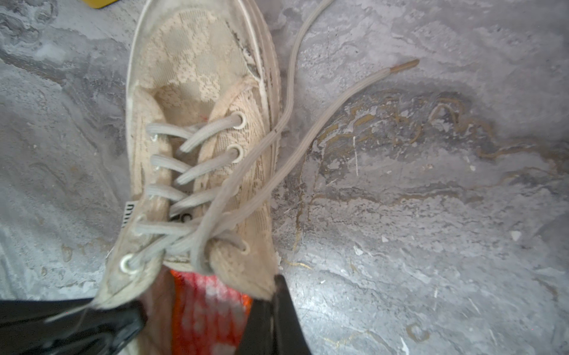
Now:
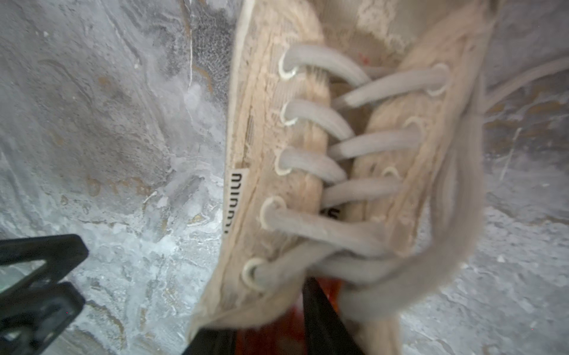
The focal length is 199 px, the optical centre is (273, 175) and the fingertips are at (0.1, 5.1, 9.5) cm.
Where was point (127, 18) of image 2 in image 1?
[88, 124]
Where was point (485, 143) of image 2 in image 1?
[336, 152]
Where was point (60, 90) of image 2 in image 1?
[43, 182]
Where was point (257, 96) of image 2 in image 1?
[143, 155]
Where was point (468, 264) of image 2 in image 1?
[362, 250]
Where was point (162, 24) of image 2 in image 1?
[110, 123]
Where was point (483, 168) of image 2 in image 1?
[341, 170]
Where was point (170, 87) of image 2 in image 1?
[118, 163]
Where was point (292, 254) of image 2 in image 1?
[150, 245]
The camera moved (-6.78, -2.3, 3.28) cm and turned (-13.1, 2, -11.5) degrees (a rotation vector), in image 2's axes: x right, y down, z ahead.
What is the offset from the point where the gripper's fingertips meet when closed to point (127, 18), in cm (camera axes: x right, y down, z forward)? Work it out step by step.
Same point in image 1: (88, 124)
Lens distortion: small
Corrected for the turn = (88, 124) rotated by (13.1, -2, 11.5) degrees = (72, 25)
Disparity in x = 72 - 127 = -55 px
Pixels from centre = 72 - 273 = -201 px
Depth = (focal length * move right - pixels from centre * move ahead) / disparity = (199 * (-6.78) - (-201) * 3.28) / (-55) = (-1349.22 - (-659.28)) / (-55) = -689.94 / (-55) = 12.5 cm
Right of the camera ≈ -9.1 cm
Down from the camera ≈ -9.2 cm
From the fingertips = (right, down, depth) - fingertips = (-9.1, -9.2, 12.5) - (0.1, 5.1, 9.5) = (-9.2, -14.3, 3.0) cm
Between the fingers? no
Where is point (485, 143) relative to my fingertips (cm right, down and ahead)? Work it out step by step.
Same point in image 1: (336, 152)
Lens distortion: small
Corrected for the turn = (336, 152) rotated by (13.1, -2, 11.5) degrees = (339, 118)
Disparity in x = 339 - 485 = -146 px
Pixels from centre = 339 - 273 = 66 px
Depth = (focal length * move right - pixels from centre * move ahead) / disparity = (199 * (-6.78) - 66 * 3.28) / (-146) = (-1349.22 - 216.48) / (-146) = -1565.7 / (-146) = 10.7 cm
Right of the camera ≈ 11.5 cm
Down from the camera ≈ -1.6 cm
From the fingertips = (right, down, depth) - fingertips = (11.5, -1.6, 10.7) - (0.1, 5.1, 9.5) = (11.4, -6.7, 1.2) cm
Between the fingers? no
